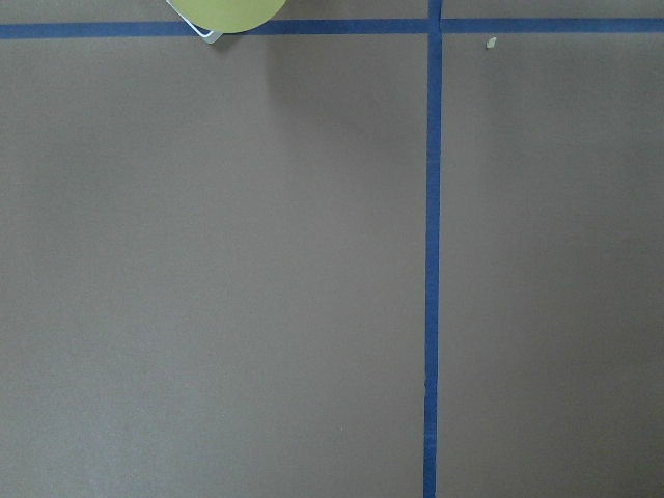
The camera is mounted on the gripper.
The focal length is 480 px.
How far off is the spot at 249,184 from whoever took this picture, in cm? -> 35 centimetres
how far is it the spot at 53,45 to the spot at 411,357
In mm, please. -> 341 millimetres
